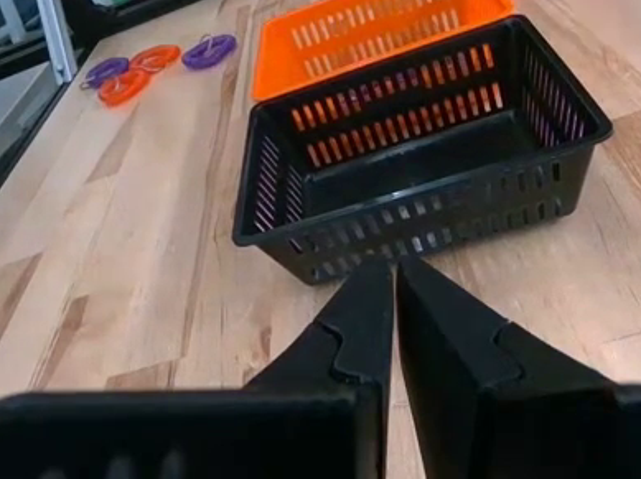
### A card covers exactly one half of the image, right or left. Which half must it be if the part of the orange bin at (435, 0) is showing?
Left.

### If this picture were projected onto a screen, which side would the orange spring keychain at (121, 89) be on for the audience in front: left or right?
Left.

